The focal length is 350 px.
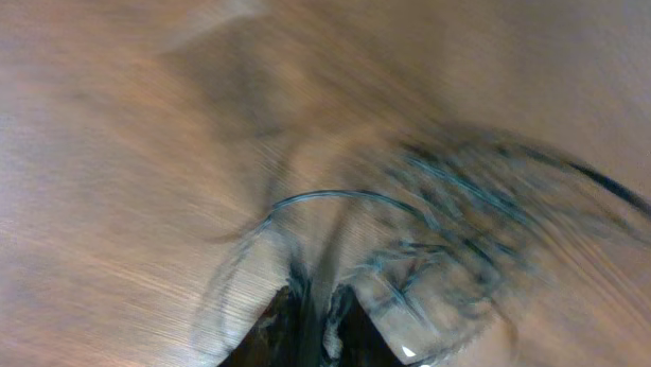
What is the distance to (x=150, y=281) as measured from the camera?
0.214 metres

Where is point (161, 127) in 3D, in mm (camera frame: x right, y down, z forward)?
(-95, -32, 198)

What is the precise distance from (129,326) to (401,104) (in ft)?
0.759

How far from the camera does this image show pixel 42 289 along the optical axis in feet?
0.641

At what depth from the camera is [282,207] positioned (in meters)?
0.231

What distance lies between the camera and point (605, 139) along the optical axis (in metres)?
0.317

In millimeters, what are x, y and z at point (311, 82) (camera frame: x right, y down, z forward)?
(-9, -65, 220)

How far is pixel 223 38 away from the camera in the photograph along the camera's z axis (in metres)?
0.198

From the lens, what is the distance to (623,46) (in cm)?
30.1

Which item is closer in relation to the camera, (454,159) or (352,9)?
(352,9)

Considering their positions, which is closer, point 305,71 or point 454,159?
point 305,71

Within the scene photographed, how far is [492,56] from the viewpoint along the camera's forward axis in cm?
26.0

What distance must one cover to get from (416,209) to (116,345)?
0.224 m

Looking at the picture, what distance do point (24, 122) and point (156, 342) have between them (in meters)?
0.151

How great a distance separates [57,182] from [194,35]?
11.1cm

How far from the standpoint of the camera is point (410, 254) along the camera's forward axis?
10.72 inches

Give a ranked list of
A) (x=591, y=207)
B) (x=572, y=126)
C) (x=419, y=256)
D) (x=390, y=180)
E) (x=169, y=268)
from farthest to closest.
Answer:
(x=591, y=207) > (x=572, y=126) > (x=419, y=256) > (x=390, y=180) > (x=169, y=268)

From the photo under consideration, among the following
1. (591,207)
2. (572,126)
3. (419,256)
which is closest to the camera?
(419,256)

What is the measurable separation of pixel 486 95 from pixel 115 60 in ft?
0.824

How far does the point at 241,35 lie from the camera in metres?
0.201

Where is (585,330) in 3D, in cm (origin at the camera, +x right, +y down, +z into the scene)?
(27.8, 15.7, 36.6)

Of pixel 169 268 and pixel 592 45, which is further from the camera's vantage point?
pixel 592 45

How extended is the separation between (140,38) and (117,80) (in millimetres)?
26
